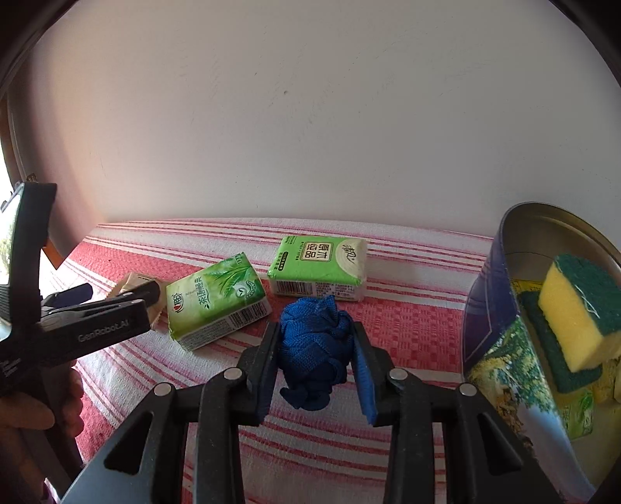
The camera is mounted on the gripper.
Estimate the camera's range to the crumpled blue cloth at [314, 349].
4in
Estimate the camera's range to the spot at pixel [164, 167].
10in
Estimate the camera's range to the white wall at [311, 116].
8in
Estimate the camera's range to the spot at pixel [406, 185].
8in
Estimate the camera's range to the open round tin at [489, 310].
4in
